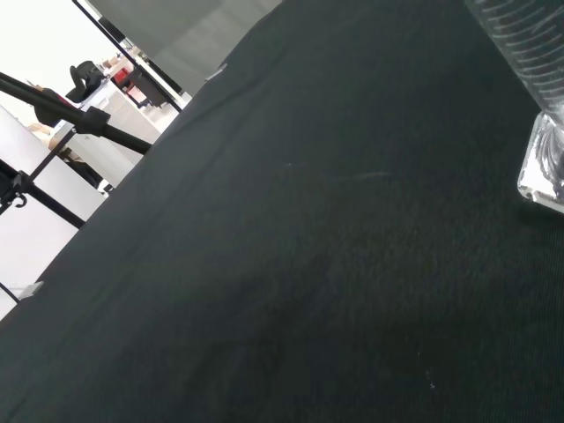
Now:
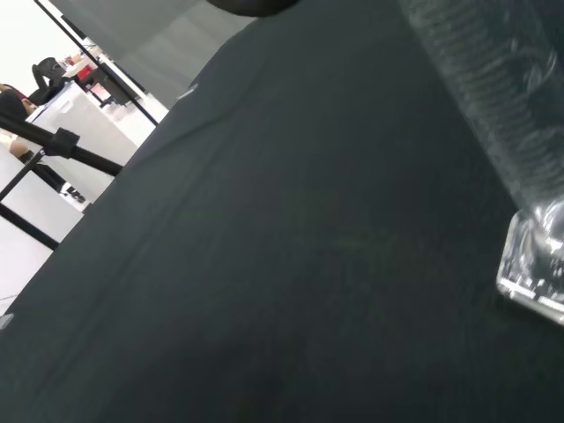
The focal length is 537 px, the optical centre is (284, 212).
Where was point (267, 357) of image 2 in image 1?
[283, 282]
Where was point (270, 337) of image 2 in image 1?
[286, 265]
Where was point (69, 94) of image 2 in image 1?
[105, 92]
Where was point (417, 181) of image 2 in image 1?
[440, 110]
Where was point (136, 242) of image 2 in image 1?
[162, 204]
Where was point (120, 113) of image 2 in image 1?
[155, 114]
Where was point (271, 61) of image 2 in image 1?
[299, 32]
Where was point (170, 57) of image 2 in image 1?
[203, 51]
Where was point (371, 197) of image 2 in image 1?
[393, 131]
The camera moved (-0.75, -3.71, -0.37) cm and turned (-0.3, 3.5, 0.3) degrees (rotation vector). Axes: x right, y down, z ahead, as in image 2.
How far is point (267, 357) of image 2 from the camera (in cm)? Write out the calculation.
In image 1: (283, 282)
Lens distortion: small
Without the rotation = (283, 282) rotated by (0.3, -3.5, -0.3) degrees = (251, 279)
Disparity in y = 279 − 357 = -78 px
Pixels from centre = 279 − 212 = 67 px
Depth = (focal length × move down − pixels from centre × move ahead) / disparity = (537 × (-3.71) − 67 × (-0.37)) / (-78) = (-1992.27 − (-24.79)) / (-78) = -1967.48 / (-78) = 25.2 cm
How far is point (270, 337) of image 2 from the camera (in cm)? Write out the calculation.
In image 1: (286, 265)
Lens distortion: small
Without the rotation = (286, 265) rotated by (0.3, -3.5, -0.3) degrees = (253, 262)
Disparity in y = 262 − 337 = -75 px
Pixels from centre = 262 − 212 = 50 px
Depth = (focal length × move down − pixels from centre × move ahead) / disparity = (537 × (-3.71) − 50 × (-0.37)) / (-75) = (-1992.27 − (-18.5)) / (-75) = -1973.77 / (-75) = 26.3 cm
